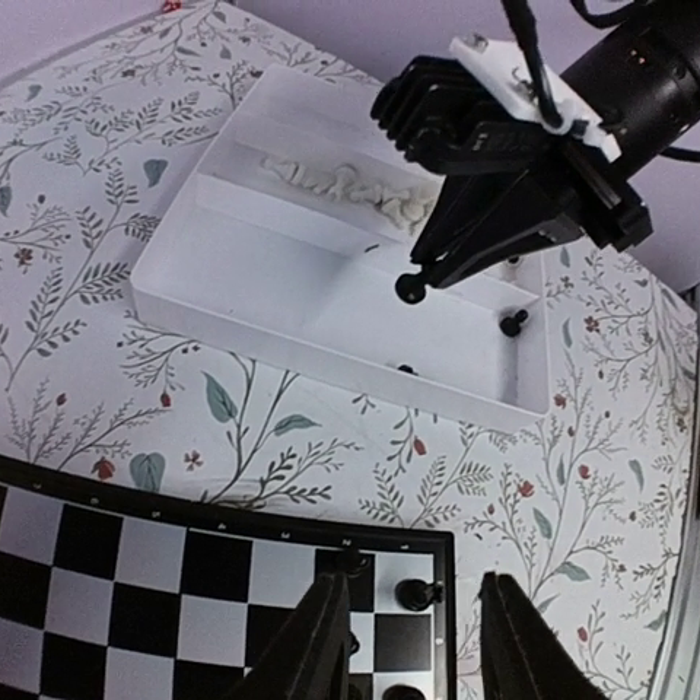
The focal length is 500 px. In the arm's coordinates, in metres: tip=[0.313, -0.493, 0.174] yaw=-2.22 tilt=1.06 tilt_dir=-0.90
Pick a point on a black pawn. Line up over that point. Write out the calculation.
Black pawn: at (416, 597)
Going straight down, the gripper lands at: (287, 607)
Gap right in the picture ≈ 0.061 m
Gap up in the picture ≈ 0.009 m
Picture right, in the arm's axes = (cos(yaw), sin(yaw)) = (cos(-2.22), sin(-2.22)) = (-0.605, -0.797)
Picture up, in the arm's axes = (-sin(yaw), cos(yaw)) = (0.797, -0.605)
Move = gap right · picture right + gap up · picture up = 0.061 · (-0.605, -0.797) + 0.009 · (0.797, -0.605) = (-0.030, -0.054) m
Goal = tip + move = (0.313, -0.493) + (-0.030, -0.054) = (0.283, -0.547) m
Distance to move = √((-0.030)² + (-0.054)²) = 0.062 m
Lined up already (within 0.02 m)? 0.062 ≥ 0.02, so no
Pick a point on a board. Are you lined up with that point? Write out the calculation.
Board: at (95, 591)
Going straight down, the gripper lands at: (287, 607)
Gap right in the picture ≈ -0.095 m
Gap up in the picture ≈ -0.007 m, after correcting for the viewing angle (in raw pixels, the point is above the landing spot)
Picture right, in the arm's axes = (cos(yaw), sin(yaw)) = (cos(-2.22), sin(-2.22)) = (-0.605, -0.797)
Picture up, in the arm's axes = (-sin(yaw), cos(yaw)) = (0.797, -0.605)
Move = gap right · picture right + gap up · picture up = -0.095 · (-0.605, -0.797) + (-0.007) · (0.797, -0.605) = (0.052, 0.080) m
Goal = tip + move = (0.313, -0.493) + (0.052, 0.080) = (0.365, -0.413) m
Distance to move = √(0.052² + 0.080²) = 0.095 m
Lined up (within 0.02 m)? 0.095 ≥ 0.02, so no
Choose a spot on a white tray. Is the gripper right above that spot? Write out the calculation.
White tray: at (274, 273)
Going straight down, the gripper lands at: (287, 607)
Gap right in the picture ≈ -0.032 m
Gap up in the picture ≈ 0.202 m
Picture right, in the arm's axes = (cos(yaw), sin(yaw)) = (cos(-2.22), sin(-2.22)) = (-0.605, -0.797)
Picture up, in the arm's axes = (-sin(yaw), cos(yaw)) = (0.797, -0.605)
Move = gap right · picture right + gap up · picture up = -0.032 · (-0.605, -0.797) + 0.202 · (0.797, -0.605) = (0.180, -0.097) m
Goal = tip + move = (0.313, -0.493) + (0.180, -0.097) = (0.493, -0.590) m
Distance to move = √(0.180² + (-0.097)²) = 0.204 m
Lined up (within 0.02 m)? 0.204 ≥ 0.02, so no
